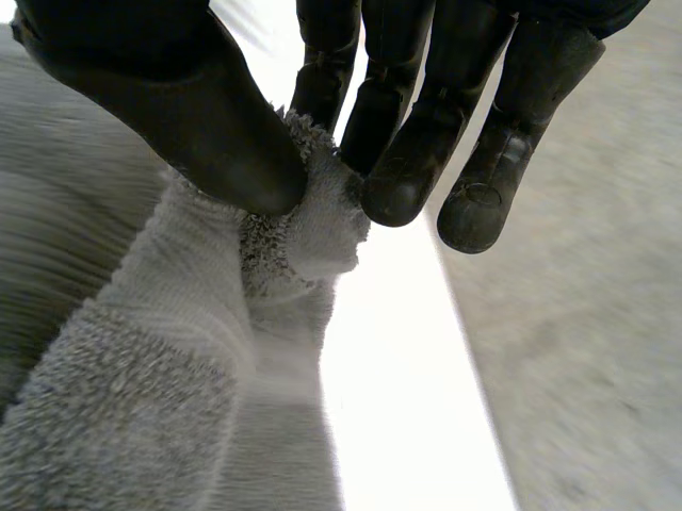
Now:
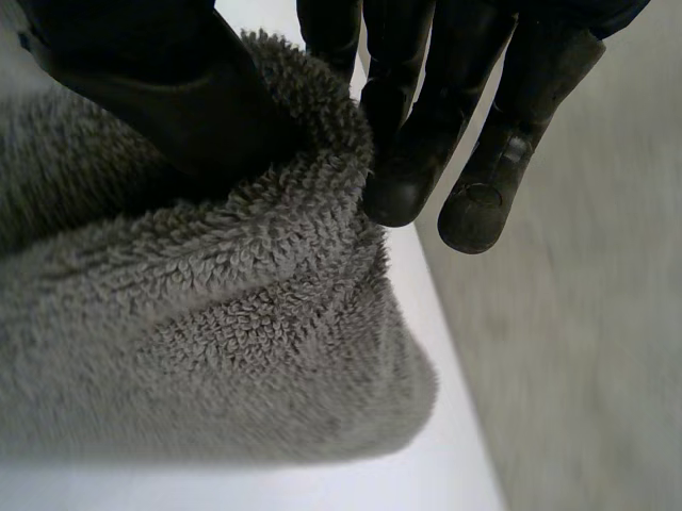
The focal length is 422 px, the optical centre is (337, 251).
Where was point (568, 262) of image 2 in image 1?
[656, 423]
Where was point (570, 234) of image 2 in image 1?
[656, 390]
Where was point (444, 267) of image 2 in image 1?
[505, 409]
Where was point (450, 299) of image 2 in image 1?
[511, 447]
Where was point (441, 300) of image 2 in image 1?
[501, 447]
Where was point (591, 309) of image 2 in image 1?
out of view
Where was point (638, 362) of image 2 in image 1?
out of view
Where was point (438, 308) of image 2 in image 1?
[498, 457]
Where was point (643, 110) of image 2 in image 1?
out of view
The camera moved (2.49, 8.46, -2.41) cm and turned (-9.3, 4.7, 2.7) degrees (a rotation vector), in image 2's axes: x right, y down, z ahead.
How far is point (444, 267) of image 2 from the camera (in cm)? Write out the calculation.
In image 1: (505, 409)
Lens distortion: small
Corrected for the turn = (505, 409) rotated by (9.3, -4.7, -2.7) degrees = (465, 325)
Disparity in y = 325 − 267 = 58 px
Pixels from centre = 325 − 251 = 74 px
Depth = (focal length × move down − pixels from centre × move ahead) / disparity = (422 × 8.46 − 74 × (-2.41)) / 58 = (3570.12 − (-178.34)) / 58 = 3748.46 / 58 = 64.6 cm
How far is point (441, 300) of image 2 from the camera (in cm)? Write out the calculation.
In image 1: (501, 447)
Lens distortion: small
Corrected for the turn = (501, 447) rotated by (9.3, -4.7, -2.7) degrees = (461, 359)
Disparity in y = 359 − 300 = 59 px
Pixels from centre = 359 − 251 = 108 px
Depth = (focal length × move down − pixels from centre × move ahead) / disparity = (422 × 8.46 − 108 × (-2.41)) / 59 = (3570.12 − (-260.28)) / 59 = 3830.4 / 59 = 64.9 cm
